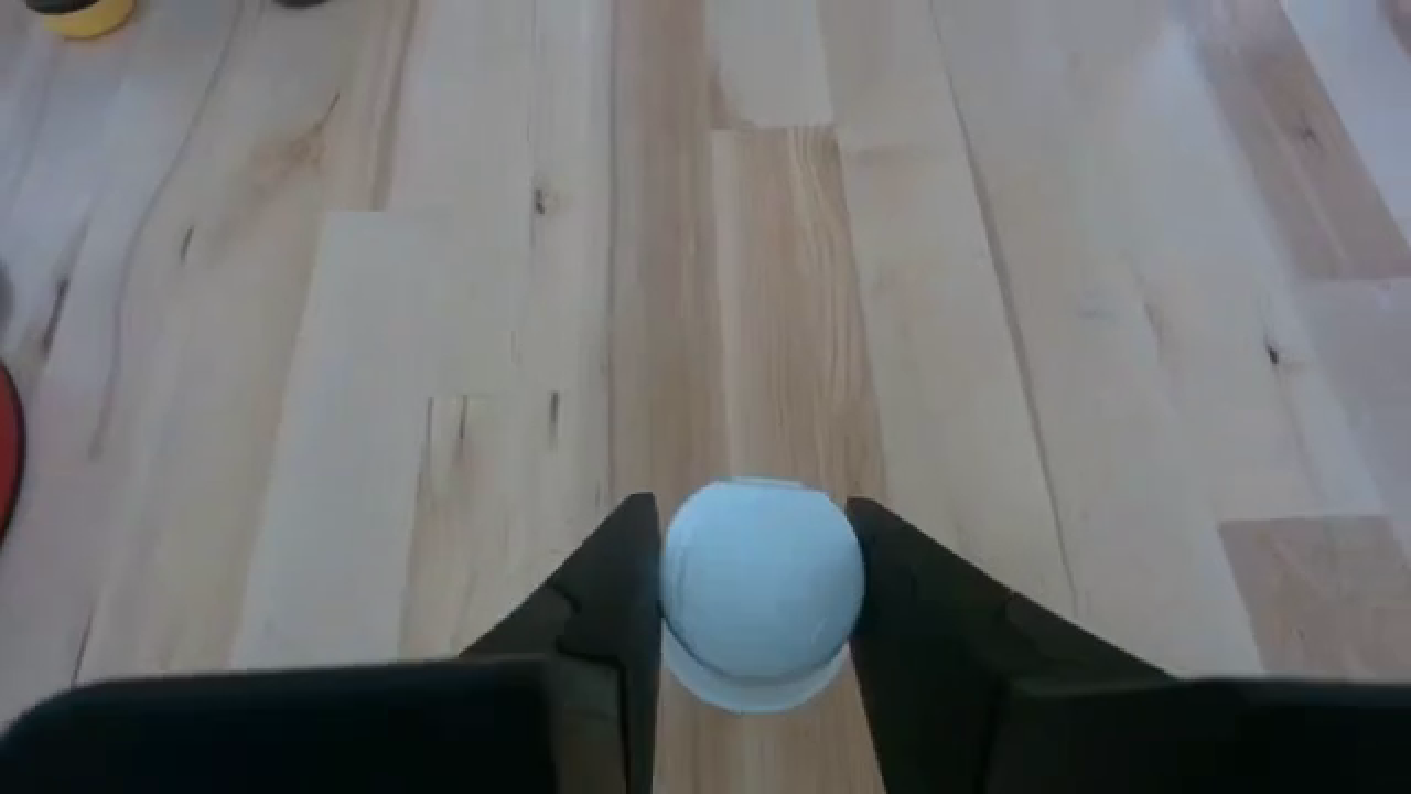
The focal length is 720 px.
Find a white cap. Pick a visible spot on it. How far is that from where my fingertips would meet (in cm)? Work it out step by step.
Where the fingertips would meet: pixel (776, 528), depth ~ 11.0 cm
White cap: pixel (761, 559), depth ~ 8.8 cm
Forward = object depth - fingertip depth = 8.8 - 11.0 = -2.2 cm
Right of the fingertips ~ -0.4 cm
Down from the fingertips ~ 0.0 cm
Distance = sqrt(forward**2 + right**2 + down**2) = sqrt((-2.2)**2 + (-0.4)**2 + 0.0**2) = 2.2 cm
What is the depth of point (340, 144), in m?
0.252
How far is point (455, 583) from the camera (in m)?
0.189
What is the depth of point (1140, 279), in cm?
22.3
